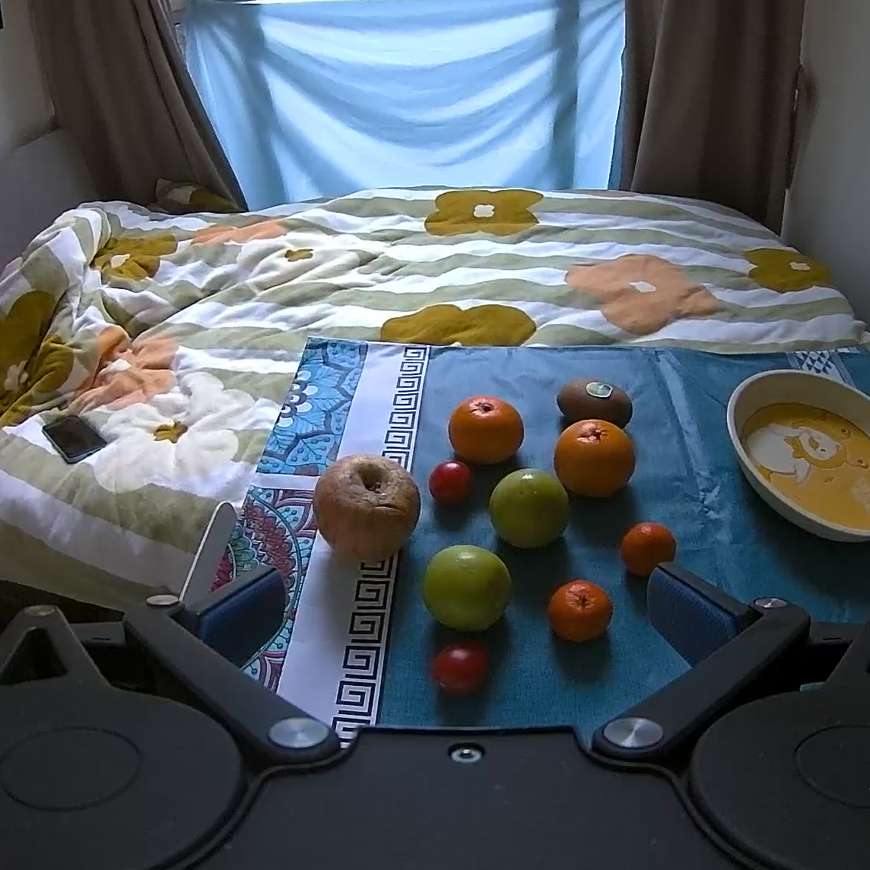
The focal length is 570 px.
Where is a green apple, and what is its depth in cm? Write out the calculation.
Location: (465, 588)
Edges: (424, 574), (508, 602)
Size in pixels = sqrt((508 - 424)^2 + (602 - 574)^2) = 89 px
True size: about 5.4 cm
Distance = focal length * true size / size in pixels = 570 * 5.4 / 89 = 34.6 cm
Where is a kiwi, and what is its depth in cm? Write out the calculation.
Location: (588, 396)
Edges: (556, 398), (631, 404)
Size in pixels = sqrt((631 - 556)^2 + (404 - 398)^2) = 75 px
True size: about 6.4 cm
Distance = focal length * true size / size in pixels = 570 * 6.4 / 75 = 48.6 cm
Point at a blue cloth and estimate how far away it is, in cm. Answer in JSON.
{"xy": [338, 93], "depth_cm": 144.9}
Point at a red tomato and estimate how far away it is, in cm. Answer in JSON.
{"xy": [461, 667], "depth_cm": 30.8}
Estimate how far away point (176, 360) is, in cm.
93.6
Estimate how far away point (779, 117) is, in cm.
124.3
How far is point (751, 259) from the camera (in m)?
1.134
